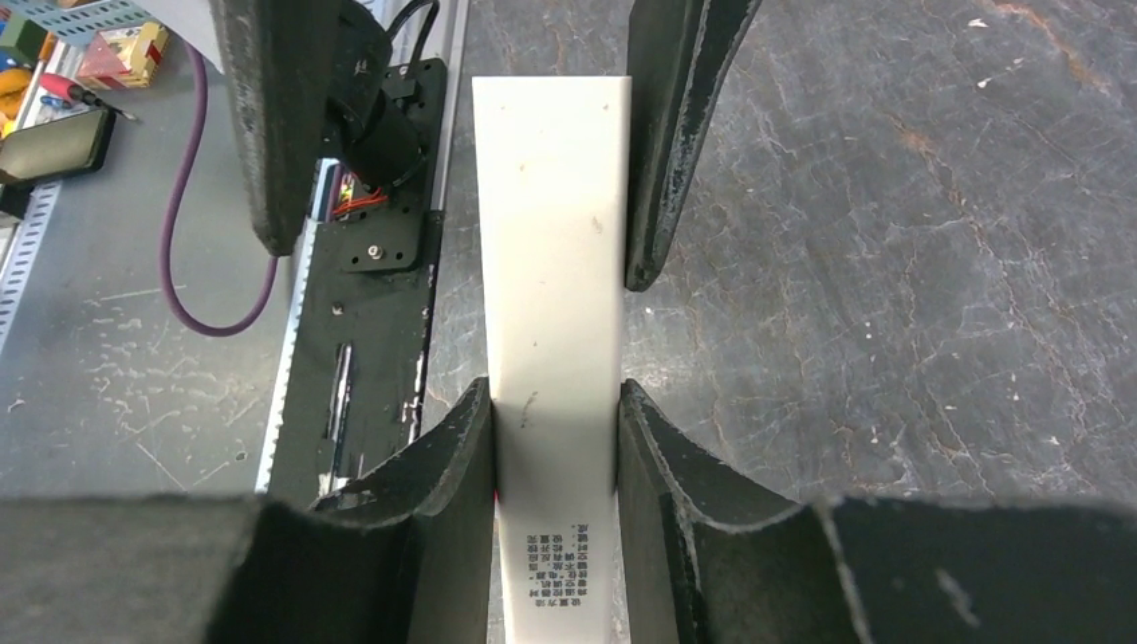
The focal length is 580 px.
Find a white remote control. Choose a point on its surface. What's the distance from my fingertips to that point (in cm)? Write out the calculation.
Where the fingertips would meet: at (559, 389), depth: about 15.0 cm
White remote control: at (553, 201), depth: about 11.0 cm
Ahead = object depth - fingertip depth = 11.0 - 15.0 = -4.0 cm
Right of the fingertips: about -0.1 cm
Down from the fingertips: about -4.0 cm
Straight-line distance = sqrt(ahead^2 + right^2 + down^2) = sqrt((-4.0)^2 + (-0.1)^2 + (-4.0)^2) = 5.7 cm
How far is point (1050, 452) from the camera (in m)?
0.30
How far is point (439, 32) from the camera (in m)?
0.52
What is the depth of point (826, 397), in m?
0.34
